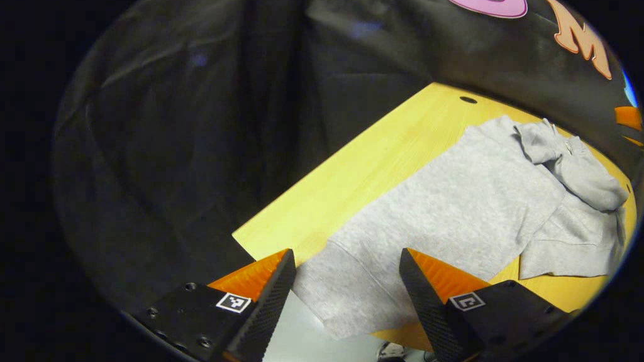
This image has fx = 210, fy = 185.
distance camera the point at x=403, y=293 12.3 cm or so.
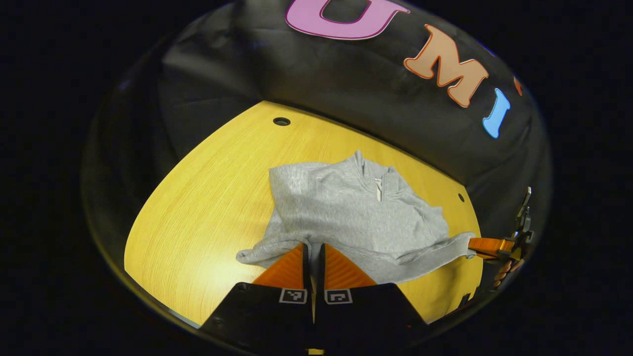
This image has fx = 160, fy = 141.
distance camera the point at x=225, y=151 30.2 cm or so.
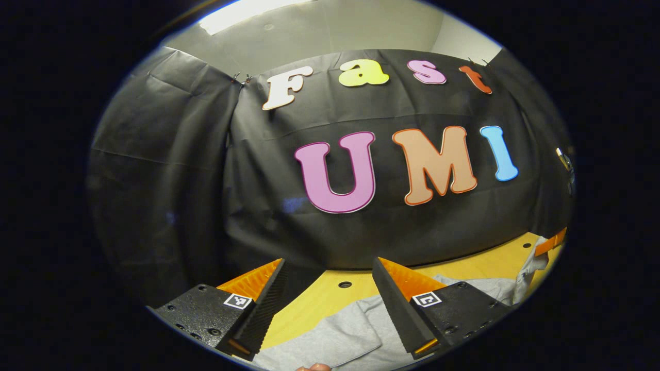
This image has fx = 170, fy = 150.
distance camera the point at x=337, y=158 61.6 cm or so.
